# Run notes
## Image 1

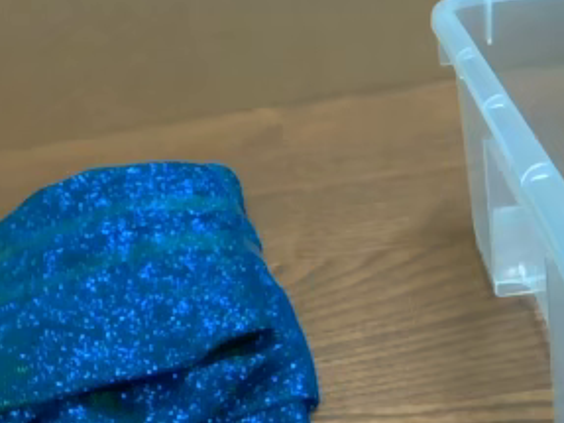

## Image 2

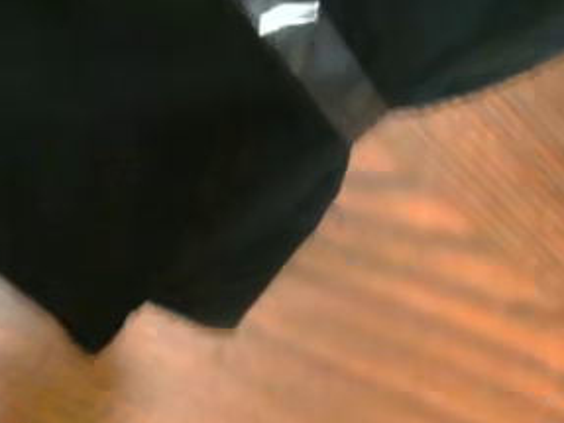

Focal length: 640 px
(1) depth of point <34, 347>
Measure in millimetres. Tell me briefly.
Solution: I'd estimate 203 mm.
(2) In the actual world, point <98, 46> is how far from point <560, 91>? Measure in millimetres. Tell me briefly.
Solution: About 130 mm.
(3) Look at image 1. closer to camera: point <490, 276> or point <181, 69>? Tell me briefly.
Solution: Point <490, 276>, by the look of it.
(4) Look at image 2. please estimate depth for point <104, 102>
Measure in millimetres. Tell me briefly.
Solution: Maybe 175 mm.
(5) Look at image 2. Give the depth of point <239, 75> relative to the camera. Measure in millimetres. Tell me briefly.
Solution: I'd say 175 mm.
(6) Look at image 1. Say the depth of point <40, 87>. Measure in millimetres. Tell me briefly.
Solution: Around 602 mm.
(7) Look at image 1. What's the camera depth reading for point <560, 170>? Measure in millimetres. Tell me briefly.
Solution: Its depth is about 366 mm.
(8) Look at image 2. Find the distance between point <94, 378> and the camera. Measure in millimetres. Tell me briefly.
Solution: 211 mm, roughly.
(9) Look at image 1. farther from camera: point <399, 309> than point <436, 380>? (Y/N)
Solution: Y
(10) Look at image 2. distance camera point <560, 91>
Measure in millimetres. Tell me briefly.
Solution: Looks like 187 mm.
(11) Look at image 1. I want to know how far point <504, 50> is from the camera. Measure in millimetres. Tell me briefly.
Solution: I'd say 336 mm.
